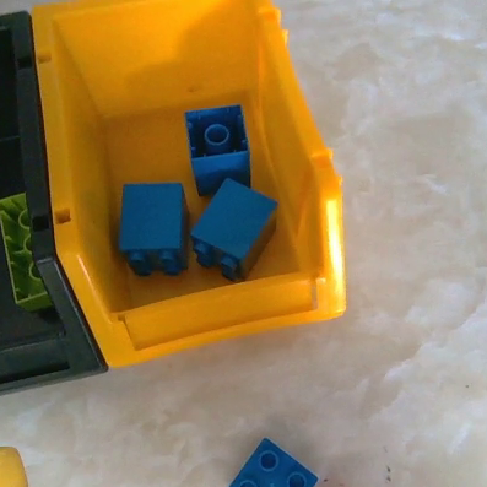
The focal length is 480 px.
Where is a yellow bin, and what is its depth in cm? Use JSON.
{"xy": [130, 60], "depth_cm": 27.3}
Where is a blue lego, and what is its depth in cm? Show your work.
Location: (155, 216)
Edges: (153, 184), (153, 270)
Span in pixels = 270 - 184 = 86 px
Actual span ~ 4.6 cm
Distance from the camera = focal length * actual span / span in pixels = 480 * 4.6 / 86 = 25.7 cm
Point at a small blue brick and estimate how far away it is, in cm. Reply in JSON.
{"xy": [272, 486], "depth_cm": 22.3}
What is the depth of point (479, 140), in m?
0.306
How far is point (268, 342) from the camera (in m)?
0.266
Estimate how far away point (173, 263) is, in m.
0.257
